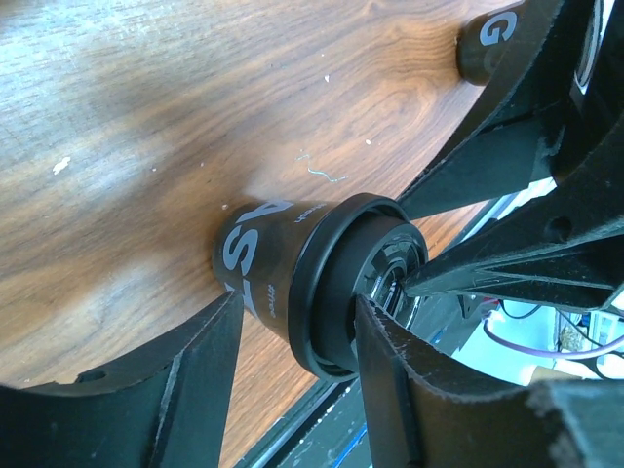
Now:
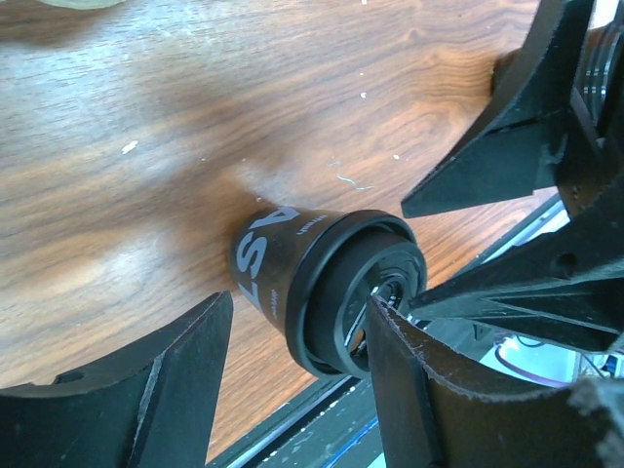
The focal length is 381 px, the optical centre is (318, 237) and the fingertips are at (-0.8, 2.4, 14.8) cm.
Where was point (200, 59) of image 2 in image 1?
[135, 53]
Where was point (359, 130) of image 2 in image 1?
[326, 117]
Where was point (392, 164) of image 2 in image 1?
[364, 150]
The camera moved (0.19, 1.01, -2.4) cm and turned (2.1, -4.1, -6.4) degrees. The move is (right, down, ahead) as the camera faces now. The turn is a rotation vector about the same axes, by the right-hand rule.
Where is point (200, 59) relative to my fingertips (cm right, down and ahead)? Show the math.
Match in image 1: (135, 53)
Lens distortion: small, but there's too little parallax to triangulate reliably
Estimated depth ≈ 21.1 cm
Right of the camera = (x − centre x) × depth / focal length = (200 − 318) × 21.1 / 381 = -6.5 cm
Down from the camera = (y − centre y) × depth / focal length = (59 − 237) × 21.1 / 381 = -9.9 cm
From the fingertips = (right, down, depth) − fingertips = (-6.5, -9.9, 21.1) − (-0.8, 2.4, 14.8) = (-5.7, -12.3, 6.3) cm
Between the fingers? no
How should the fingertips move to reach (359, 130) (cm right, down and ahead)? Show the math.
Match in image 1: (326, 117)
Lens distortion: small
Without the rotation = (326, 117) rotated by (-2.1, 4.1, 6.4) degrees = (366, 135)
Disparity in x = 366 − 359 = 7 px, too small to triangulate
Estimated depth ≈ 29.6 cm
Right of the camera = (x − centre x) × depth / focal length = (359 − 318) × 29.6 / 381 = 3.2 cm
Down from the camera = (y − centre y) × depth / focal length = (130 − 237) × 29.6 / 381 = -8.3 cm
From the fingertips = (right, down, depth) − fingertips = (3.2, -8.3, 29.6) − (-0.8, 2.4, 14.8) = (4.0, -10.7, 14.8) cm
Between the fingers? no
